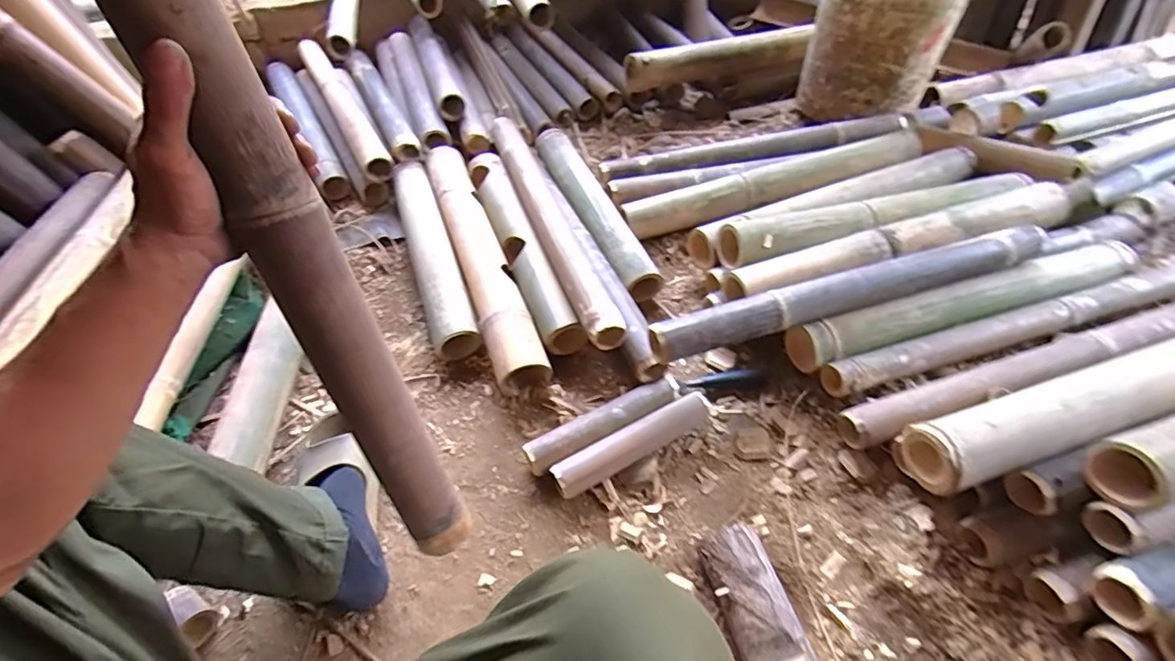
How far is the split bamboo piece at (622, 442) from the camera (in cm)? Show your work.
Endpoints: (557, 485), (707, 402)
Physical span ~ 24.0 cm
Span in the image = sqrt((707 - 557)**2 + (485 - 402)**2) = 171 px
Focal length ~ 550 px
Depth = focal length * physical span / span in the image = 550 * 24.0 / 171 = 77.2 cm
